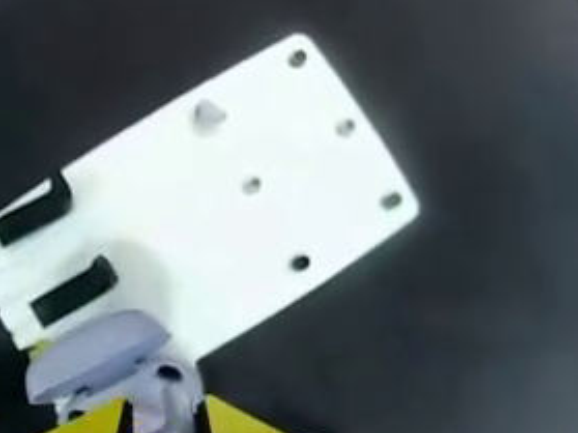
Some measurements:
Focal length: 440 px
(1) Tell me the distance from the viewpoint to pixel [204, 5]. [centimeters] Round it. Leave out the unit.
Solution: 31
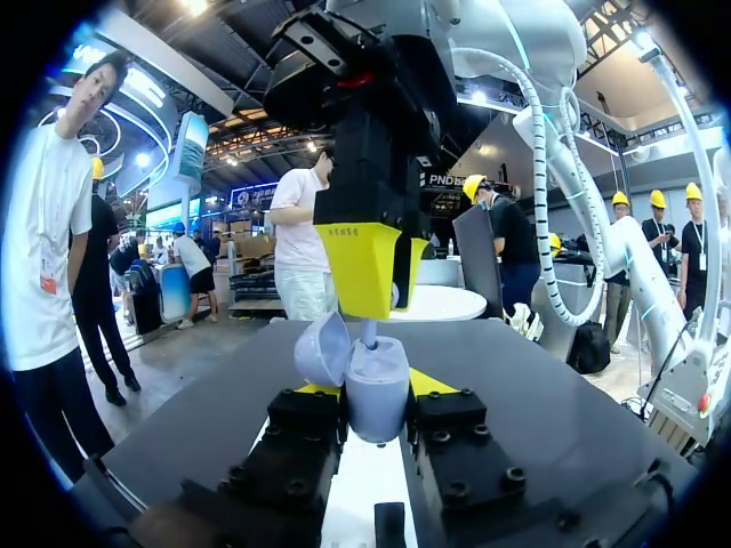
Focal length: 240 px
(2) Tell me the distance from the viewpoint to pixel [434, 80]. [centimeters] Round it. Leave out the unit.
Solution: 8
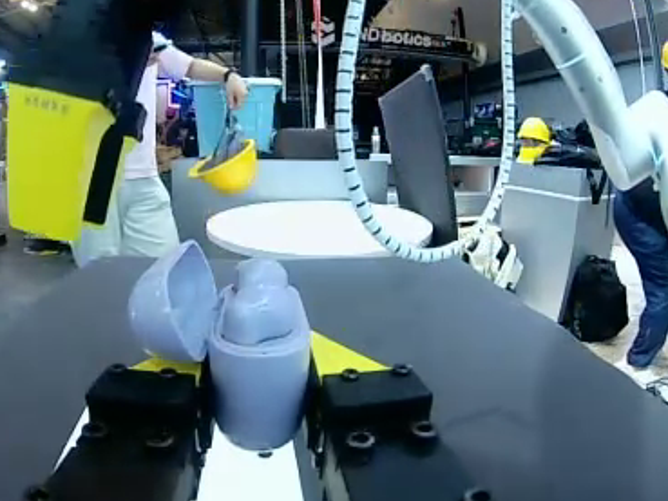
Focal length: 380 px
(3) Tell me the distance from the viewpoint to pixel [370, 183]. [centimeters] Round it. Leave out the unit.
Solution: 146
